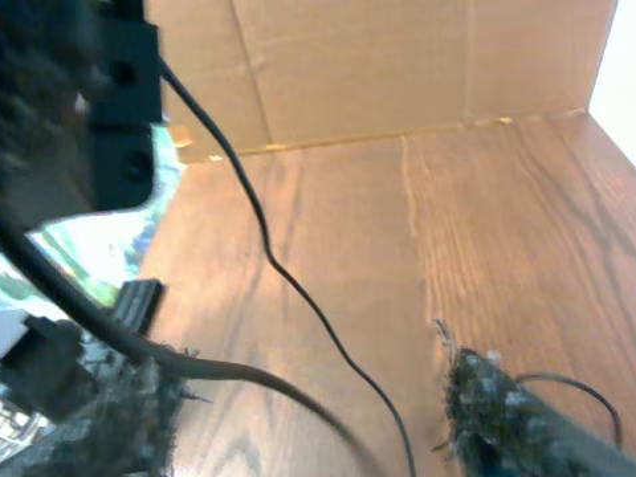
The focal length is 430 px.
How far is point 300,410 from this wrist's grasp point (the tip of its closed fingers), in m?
0.424

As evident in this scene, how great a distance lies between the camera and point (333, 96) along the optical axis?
81.6 cm

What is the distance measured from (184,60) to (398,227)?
0.503 meters

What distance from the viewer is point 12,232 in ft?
0.284

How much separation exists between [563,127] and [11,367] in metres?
0.892

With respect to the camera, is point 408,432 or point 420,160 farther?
point 420,160

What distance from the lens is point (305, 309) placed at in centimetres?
59.0

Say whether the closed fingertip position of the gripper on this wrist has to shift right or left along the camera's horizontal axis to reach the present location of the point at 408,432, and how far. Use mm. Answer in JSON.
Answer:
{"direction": "right", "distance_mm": 97}

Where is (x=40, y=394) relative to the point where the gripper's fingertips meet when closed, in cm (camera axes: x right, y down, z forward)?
(-27.6, 12.2, 32.6)

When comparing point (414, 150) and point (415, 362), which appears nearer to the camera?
point (415, 362)

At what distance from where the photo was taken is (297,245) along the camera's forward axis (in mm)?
682

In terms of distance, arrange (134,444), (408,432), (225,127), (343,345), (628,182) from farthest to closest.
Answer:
(225,127) → (628,182) → (343,345) → (408,432) → (134,444)

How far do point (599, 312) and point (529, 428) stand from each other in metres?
0.538

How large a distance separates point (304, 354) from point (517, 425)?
488 millimetres

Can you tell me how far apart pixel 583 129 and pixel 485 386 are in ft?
2.783

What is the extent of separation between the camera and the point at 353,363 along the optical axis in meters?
0.518

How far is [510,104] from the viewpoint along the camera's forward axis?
80.7 cm

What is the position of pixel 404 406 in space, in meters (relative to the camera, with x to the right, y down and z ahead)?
(0.094, 0.182, 0.470)

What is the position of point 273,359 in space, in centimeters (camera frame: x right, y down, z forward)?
(-5.6, 15.3, 54.1)

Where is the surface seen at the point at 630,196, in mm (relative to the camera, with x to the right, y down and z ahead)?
(453, -61, 632)

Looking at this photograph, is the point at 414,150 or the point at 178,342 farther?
the point at 414,150

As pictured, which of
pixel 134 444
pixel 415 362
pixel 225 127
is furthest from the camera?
pixel 225 127

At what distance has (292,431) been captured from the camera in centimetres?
47.1

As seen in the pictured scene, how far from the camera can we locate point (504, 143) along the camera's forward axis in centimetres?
77.9

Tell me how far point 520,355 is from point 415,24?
21.48 inches

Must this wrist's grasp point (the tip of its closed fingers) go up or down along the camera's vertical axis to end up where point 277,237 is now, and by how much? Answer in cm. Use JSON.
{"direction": "up", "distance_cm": 3.5}

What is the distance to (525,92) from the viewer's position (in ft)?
2.590
